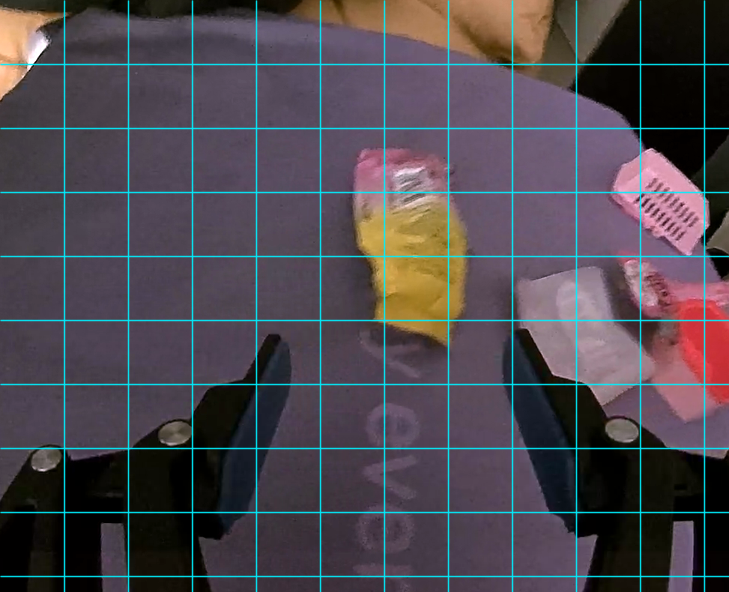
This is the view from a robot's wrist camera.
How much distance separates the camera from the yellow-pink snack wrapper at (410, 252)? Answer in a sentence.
Its depth is about 7.3 inches.
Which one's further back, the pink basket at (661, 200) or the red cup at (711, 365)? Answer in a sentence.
The pink basket is further.
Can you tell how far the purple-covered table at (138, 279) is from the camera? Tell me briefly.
Somewhere near 7.0 inches.
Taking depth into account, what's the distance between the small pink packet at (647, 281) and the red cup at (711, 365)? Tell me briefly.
Around 2.6 inches, point to point.
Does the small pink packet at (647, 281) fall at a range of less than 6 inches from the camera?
No.
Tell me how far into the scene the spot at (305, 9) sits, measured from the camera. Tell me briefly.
Close to 16.1 inches.
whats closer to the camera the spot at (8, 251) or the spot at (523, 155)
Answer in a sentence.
The spot at (8, 251) is in front.
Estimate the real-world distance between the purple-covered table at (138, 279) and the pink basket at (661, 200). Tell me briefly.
Around 13.3 inches.
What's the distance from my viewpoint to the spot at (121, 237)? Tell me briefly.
7.3 inches, roughly.
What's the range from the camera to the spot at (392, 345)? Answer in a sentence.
The spot at (392, 345) sits about 7.6 inches away.
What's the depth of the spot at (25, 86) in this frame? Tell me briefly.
Maybe 8.7 inches.
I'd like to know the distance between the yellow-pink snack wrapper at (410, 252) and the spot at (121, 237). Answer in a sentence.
My estimate is 5.0 inches.
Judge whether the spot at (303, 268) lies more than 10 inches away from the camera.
No.
